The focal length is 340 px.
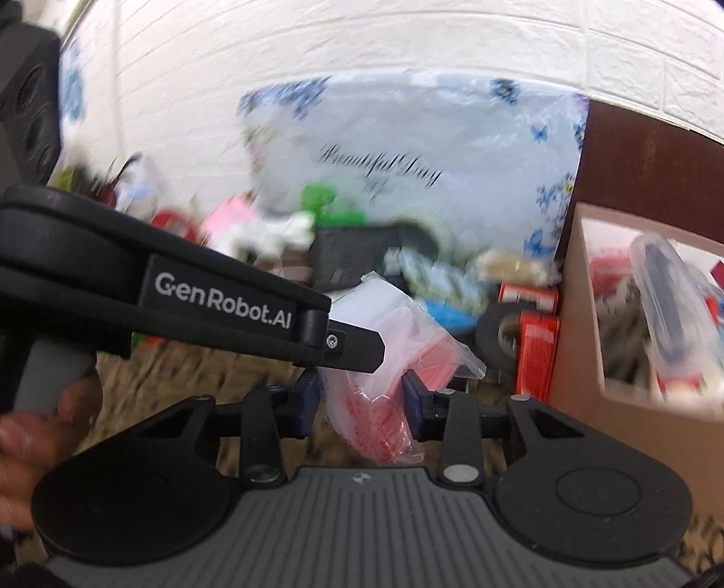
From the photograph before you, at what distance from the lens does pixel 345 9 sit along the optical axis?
32.5 centimetres

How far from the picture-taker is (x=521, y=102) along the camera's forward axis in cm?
28.1

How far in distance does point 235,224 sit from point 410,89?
0.263 m

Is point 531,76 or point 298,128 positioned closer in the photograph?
point 531,76

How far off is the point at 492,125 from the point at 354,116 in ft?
0.562

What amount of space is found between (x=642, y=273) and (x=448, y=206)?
244 millimetres

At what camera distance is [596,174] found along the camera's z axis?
27.7cm

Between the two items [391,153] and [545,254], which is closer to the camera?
[545,254]

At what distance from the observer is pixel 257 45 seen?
40.1 centimetres

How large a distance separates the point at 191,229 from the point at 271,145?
0.173 meters

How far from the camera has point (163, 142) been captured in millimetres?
600

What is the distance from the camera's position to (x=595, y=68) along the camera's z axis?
240 millimetres

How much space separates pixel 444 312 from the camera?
29.6cm

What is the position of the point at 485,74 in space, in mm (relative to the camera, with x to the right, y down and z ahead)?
(136, -251, 300)

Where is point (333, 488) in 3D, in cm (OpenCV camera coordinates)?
(-0.6, 3.5, 5.5)

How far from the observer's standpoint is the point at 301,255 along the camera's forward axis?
0.348 meters

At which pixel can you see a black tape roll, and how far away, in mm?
[498,334], 277 mm

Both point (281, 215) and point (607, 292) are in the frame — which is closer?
point (607, 292)
